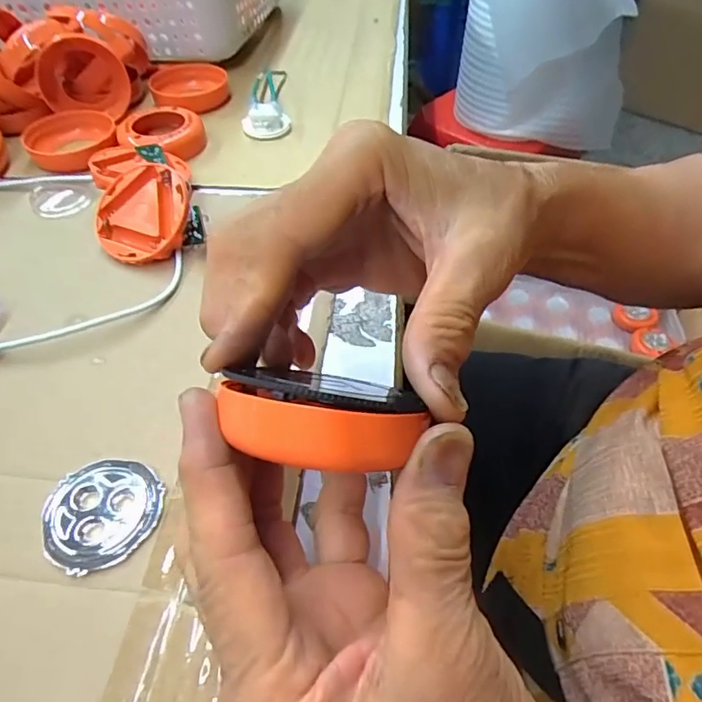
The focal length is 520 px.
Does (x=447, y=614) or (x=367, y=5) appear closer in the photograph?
(x=447, y=614)

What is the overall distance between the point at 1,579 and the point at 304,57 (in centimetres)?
58.4

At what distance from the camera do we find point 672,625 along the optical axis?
0.666ft

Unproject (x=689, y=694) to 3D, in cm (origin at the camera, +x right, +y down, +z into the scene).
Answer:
(12.1, 12.3, 18.6)

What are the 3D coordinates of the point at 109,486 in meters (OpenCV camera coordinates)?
(-0.106, 0.059, 0.228)

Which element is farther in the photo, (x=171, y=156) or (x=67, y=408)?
(x=171, y=156)

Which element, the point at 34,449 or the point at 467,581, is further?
the point at 34,449

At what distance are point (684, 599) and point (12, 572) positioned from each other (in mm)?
269

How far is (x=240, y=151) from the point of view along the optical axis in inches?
16.34

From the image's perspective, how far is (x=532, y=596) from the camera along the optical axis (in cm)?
29.4

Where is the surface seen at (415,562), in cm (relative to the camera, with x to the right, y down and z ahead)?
(1.7, 5.6, 13.7)

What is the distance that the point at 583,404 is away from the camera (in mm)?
395

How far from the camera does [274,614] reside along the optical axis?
0.138m

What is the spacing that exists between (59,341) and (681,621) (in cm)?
31.6

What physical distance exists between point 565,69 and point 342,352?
805mm

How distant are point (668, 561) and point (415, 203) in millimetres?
182

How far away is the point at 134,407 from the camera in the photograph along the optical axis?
0.858 ft

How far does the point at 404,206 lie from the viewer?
181mm

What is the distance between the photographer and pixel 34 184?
1.265ft

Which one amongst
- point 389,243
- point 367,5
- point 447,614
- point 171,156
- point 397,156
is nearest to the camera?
point 447,614

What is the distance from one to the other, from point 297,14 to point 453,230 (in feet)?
1.999

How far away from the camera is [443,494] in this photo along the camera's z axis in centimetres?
14.5

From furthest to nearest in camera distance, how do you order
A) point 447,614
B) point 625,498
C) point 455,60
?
point 455,60 → point 625,498 → point 447,614
